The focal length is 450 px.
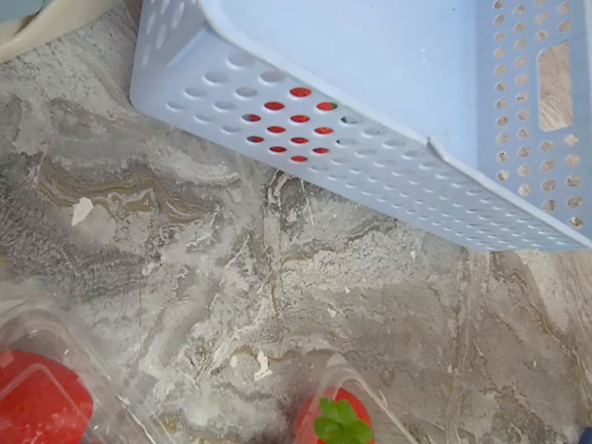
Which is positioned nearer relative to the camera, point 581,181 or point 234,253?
point 234,253

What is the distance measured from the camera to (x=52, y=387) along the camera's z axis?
0.127 meters

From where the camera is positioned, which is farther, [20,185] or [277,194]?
[277,194]

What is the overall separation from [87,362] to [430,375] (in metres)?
0.244

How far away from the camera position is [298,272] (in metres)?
0.259

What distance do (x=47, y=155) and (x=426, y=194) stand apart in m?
0.198

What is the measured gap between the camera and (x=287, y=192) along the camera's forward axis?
26.2 centimetres

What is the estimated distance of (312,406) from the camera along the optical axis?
9.75 inches

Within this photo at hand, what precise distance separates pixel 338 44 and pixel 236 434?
0.762 feet

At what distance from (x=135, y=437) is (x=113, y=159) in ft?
0.371

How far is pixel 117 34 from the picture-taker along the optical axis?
0.660 ft

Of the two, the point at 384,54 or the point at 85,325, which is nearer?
the point at 85,325

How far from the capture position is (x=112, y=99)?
0.638 ft

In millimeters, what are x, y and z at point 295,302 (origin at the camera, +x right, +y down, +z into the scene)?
(-2, 43, 254)

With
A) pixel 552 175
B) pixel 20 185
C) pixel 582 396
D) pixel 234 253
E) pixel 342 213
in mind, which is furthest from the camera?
pixel 582 396

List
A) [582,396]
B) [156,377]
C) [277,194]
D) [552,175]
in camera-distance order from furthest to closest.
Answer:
1. [582,396]
2. [552,175]
3. [277,194]
4. [156,377]

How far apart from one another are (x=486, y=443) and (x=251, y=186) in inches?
10.84

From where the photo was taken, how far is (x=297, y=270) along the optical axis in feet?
0.849

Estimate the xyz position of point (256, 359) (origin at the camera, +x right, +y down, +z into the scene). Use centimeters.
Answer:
(-2.2, 6.7, 23.0)

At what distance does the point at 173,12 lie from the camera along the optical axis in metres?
0.165

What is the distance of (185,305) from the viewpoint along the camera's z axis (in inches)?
8.09

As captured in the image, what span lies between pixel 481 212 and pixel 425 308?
0.079 metres

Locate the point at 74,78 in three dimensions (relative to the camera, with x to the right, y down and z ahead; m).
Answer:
(-0.096, -0.058, 0.183)
